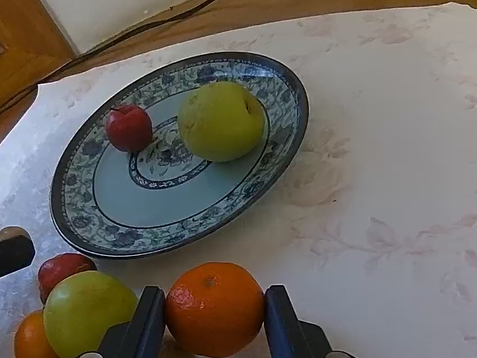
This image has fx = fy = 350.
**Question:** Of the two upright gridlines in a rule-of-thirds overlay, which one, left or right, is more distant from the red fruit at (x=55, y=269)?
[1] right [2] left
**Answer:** [1] right

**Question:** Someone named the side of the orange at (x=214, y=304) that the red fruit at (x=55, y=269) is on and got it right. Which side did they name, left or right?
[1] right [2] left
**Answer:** [2] left

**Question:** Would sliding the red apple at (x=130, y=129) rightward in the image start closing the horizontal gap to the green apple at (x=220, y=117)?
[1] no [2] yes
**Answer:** [2] yes

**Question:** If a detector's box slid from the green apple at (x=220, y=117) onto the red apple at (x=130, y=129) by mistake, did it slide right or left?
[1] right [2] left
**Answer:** [2] left

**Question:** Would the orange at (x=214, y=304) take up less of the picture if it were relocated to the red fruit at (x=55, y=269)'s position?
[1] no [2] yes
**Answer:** [2] yes

